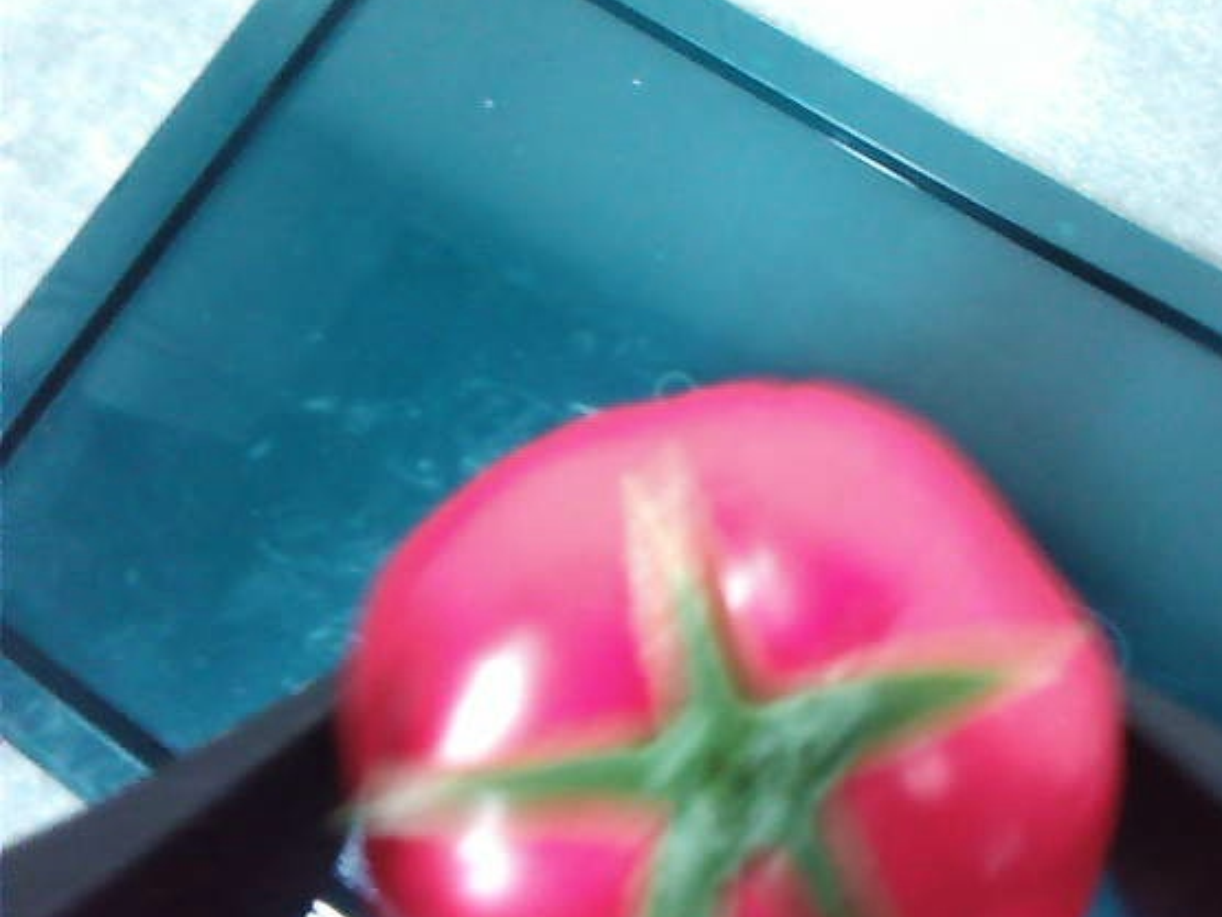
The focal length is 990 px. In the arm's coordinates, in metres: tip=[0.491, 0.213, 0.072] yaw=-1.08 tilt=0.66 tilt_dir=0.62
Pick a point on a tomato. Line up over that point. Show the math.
Tomato: at (739, 693)
Going straight down, the gripper lands at: (728, 683)
Gap right in the image ~ 0.004 m
Gap up in the image ~ -0.002 m
Image right, in the arm's axes = (cos(yaw), sin(yaw)) = (cos(-1.08), sin(-1.08)) = (0.471, -0.882)
Image up, in the arm's axes = (-sin(yaw), cos(yaw)) = (0.882, 0.471)
Move = gap right * image right + gap up * image up = 0.004 * (0.471, -0.882) + (-0.002) * (0.882, 0.471) = (0.000, -0.004) m
New position = tip + move = (0.491, 0.213) + (0.000, -0.004) = (0.491, 0.209) m
Distance to move = sqrt(0.000**2 + (-0.004)**2) = 0.004 m
Lined up before the move (within 0.02 m)? 0.004 < 0.02, so yes
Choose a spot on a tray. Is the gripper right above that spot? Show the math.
Tray: at (440, 253)
Going straight down, the gripper lands at: (728, 683)
Gap right in the image ~ -0.049 m
Gap up in the image ~ 0.068 m
Image right, in the arm's axes = (cos(yaw), sin(yaw)) = (cos(-1.08), sin(-1.08)) = (0.471, -0.882)
Image up, in the arm's axes = (-sin(yaw), cos(yaw)) = (0.882, 0.471)
Move = gap right * image right + gap up * image up = -0.049 * (0.471, -0.882) + 0.068 * (0.882, 0.471) = (0.037, 0.075) m
New position = tip + move = (0.491, 0.213) + (0.037, 0.075) = (0.528, 0.288) m
Distance to move = sqrt(0.037**2 + 0.075**2) = 0.084 m
Lined up (within 0.02 m)? 0.084 >= 0.02, so no
